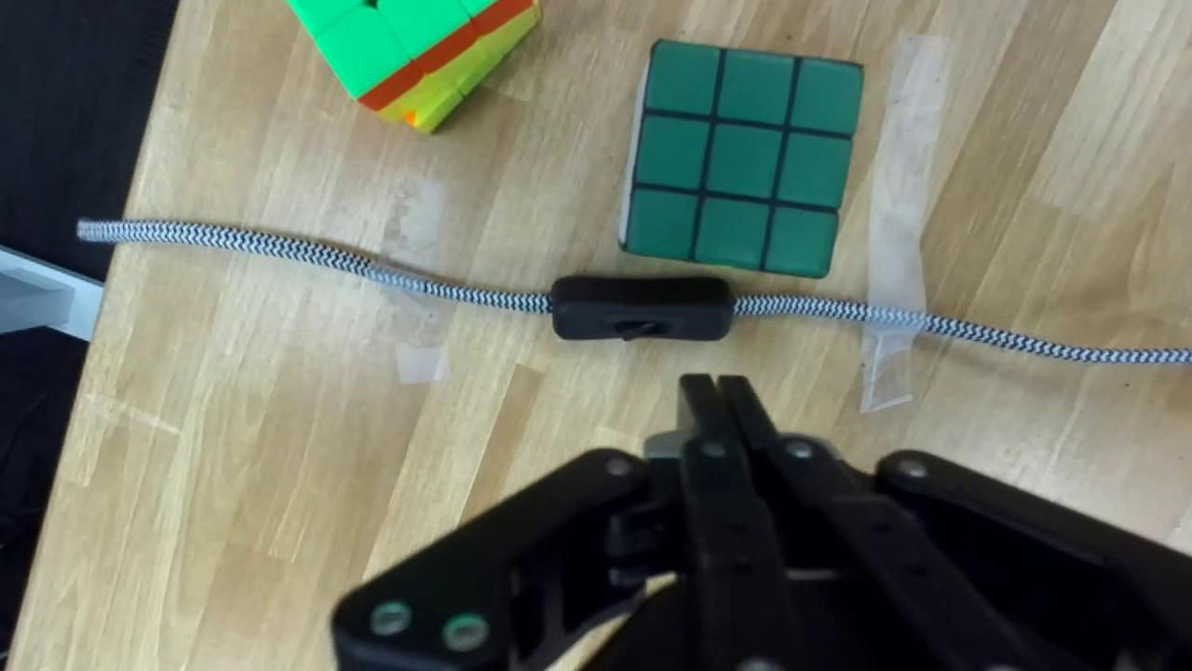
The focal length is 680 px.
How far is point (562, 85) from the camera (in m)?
0.226
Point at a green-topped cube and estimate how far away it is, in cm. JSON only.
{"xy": [747, 113], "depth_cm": 17.4}
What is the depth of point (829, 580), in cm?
9.7
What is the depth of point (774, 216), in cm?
17.8
